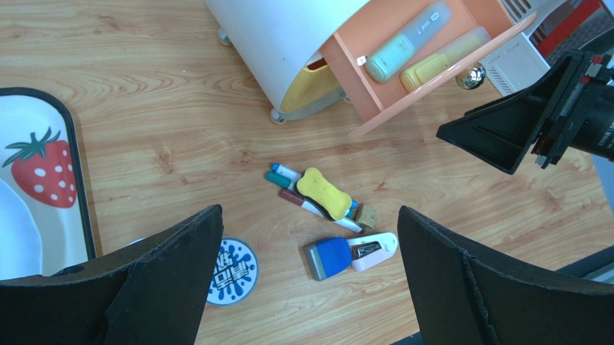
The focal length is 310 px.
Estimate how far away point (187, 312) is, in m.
0.107
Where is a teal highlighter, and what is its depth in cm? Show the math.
Pixel: (407, 41)
Opposite edges: (400, 30), (417, 50)
Size in the image = sqrt((417 - 400)^2 + (50 - 30)^2) = 26 px
Real size ≈ 2.2 cm
Distance from the camera = focal length * real size / size in the image = 310 * 2.2 / 26 = 26.2 cm
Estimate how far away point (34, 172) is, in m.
0.310
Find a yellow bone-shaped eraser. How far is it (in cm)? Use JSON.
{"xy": [324, 192], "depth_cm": 38.2}
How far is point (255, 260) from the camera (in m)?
0.301
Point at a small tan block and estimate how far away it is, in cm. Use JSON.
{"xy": [368, 214], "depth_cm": 40.9}
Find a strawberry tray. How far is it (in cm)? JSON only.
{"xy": [80, 194], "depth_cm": 31.1}
